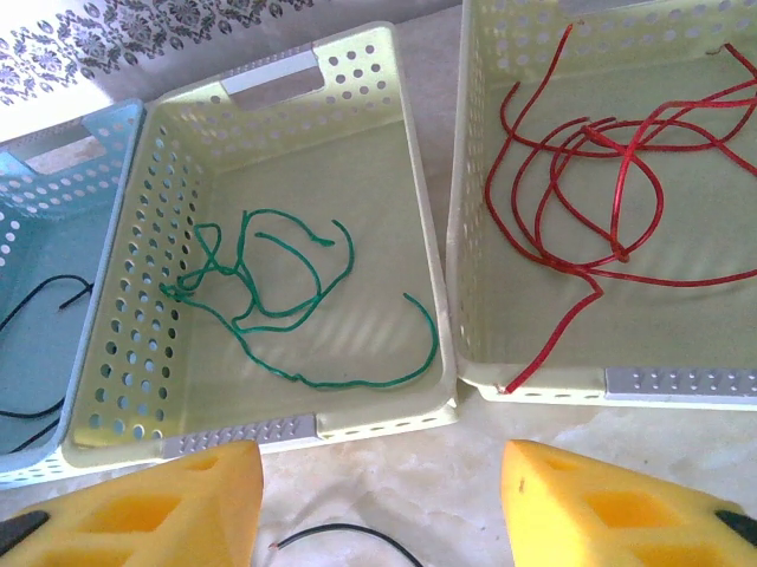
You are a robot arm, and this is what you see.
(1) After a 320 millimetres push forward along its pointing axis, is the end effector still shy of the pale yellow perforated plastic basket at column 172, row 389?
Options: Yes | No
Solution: No
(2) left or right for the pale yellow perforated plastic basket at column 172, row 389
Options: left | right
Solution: left
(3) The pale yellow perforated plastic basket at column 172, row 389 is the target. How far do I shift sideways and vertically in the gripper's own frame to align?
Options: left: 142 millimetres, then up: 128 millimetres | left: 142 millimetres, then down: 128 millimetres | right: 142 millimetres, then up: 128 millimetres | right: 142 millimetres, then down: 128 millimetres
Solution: left: 142 millimetres, then down: 128 millimetres
